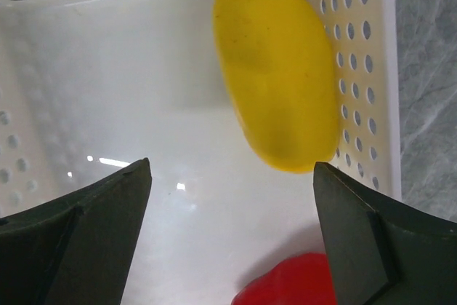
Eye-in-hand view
Should the jaws be shifted right to match up with the red pepper at (297, 283)? (Y/N)
Y
